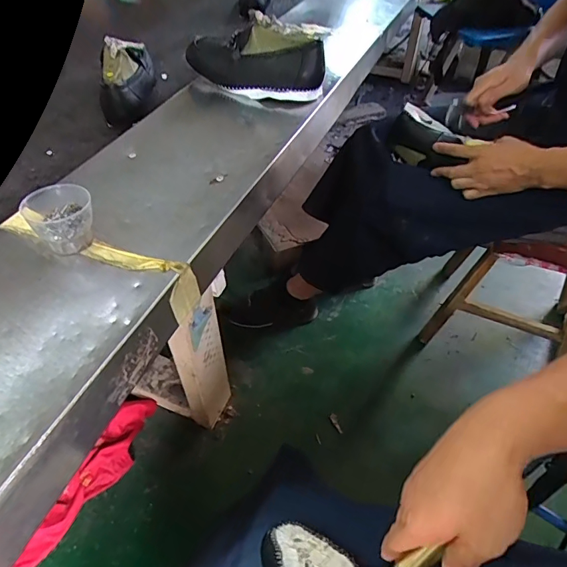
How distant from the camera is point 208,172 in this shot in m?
0.565

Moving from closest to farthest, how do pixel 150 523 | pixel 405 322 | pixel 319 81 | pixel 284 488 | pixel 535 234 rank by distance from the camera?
pixel 284 488 → pixel 319 81 → pixel 535 234 → pixel 150 523 → pixel 405 322

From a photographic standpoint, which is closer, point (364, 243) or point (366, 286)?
point (364, 243)

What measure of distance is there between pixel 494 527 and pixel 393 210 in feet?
2.198

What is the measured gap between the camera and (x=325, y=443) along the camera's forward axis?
101.5 centimetres

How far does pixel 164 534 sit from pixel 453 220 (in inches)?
33.10

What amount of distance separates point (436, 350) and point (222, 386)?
1.889 ft

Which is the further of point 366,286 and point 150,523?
point 366,286

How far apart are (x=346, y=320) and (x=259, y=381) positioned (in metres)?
0.314

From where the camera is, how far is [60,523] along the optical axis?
0.909m

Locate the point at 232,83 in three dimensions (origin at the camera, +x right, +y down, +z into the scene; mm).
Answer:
(-82, -317, 704)

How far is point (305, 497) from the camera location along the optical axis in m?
0.514

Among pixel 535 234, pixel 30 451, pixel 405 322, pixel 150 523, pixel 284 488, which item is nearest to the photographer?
pixel 30 451

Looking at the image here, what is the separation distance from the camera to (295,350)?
3.896ft

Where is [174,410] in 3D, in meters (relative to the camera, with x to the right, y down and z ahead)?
(-0.249, 0.292, 1.018)

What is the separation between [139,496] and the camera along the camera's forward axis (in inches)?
37.46

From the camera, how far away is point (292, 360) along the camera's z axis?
1.161 metres

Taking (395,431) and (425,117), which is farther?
(395,431)

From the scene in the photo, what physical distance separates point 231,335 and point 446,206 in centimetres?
65.7

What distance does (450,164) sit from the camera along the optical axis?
0.775 metres

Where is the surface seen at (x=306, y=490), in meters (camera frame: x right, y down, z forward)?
(0.027, 0.247, 0.530)

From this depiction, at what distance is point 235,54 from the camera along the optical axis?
68.7 cm

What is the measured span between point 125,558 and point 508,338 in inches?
41.82
